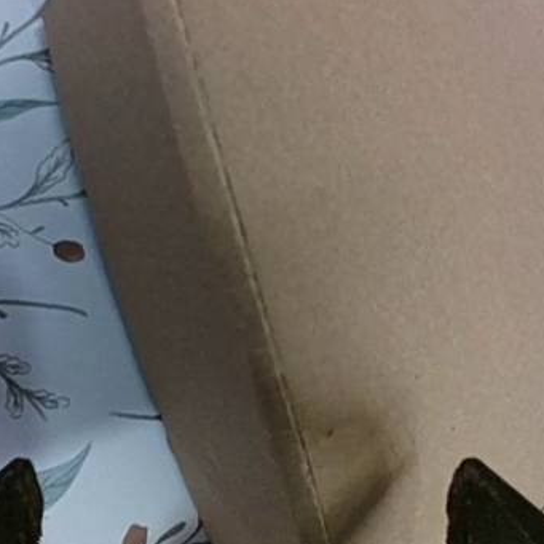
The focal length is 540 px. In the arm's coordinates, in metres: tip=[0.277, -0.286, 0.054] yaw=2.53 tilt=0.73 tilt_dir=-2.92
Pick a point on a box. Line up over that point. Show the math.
Box: at (361, 107)
Spot straight below the gripper: (236, 490)
Gap right in the picture ≈ 0.020 m
Gap up in the picture ≈ 0.074 m
Picture right, in the arm's axes = (cos(yaw), sin(yaw)) = (cos(2.53), sin(2.53)) = (-0.819, 0.574)
Picture up, in the arm's axes = (-sin(yaw), cos(yaw)) = (-0.574, -0.819)
Move = gap right × picture right + gap up × picture up = 0.020 × (-0.819, 0.574) + 0.074 × (-0.574, -0.819) = (-0.059, -0.049) m
Goal = tip + move = (0.277, -0.286) + (-0.059, -0.049) = (0.218, -0.335) m
Distance to move = √((-0.059)² + (-0.049)²) = 0.077 m
Lined up before moving (within 0.02 m)? 0.077 ≥ 0.02, so no
